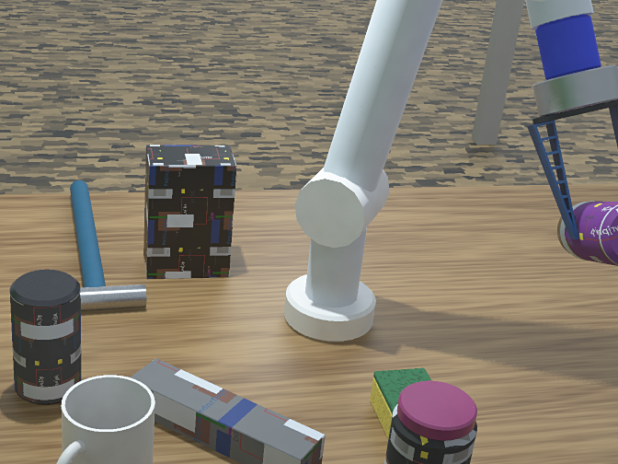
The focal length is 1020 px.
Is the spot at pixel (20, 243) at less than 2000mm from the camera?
yes
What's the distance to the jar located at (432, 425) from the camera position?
roughly 882mm
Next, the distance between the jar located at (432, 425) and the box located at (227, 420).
roughly 201mm
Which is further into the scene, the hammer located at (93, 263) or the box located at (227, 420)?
the hammer
